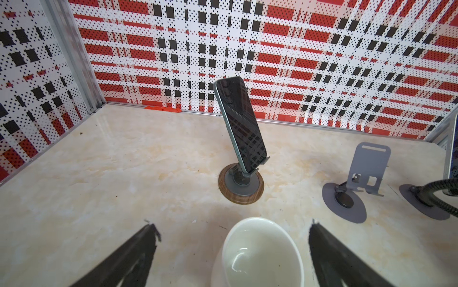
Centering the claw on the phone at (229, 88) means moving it zero centimetres left and four centimetres up.
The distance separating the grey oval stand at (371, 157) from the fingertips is thirty centimetres.
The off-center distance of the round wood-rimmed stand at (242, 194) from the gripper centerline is two centimetres right.
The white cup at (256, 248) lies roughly fourteen centimetres from the fingertips.
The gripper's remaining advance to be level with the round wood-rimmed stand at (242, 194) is sixteen centimetres.
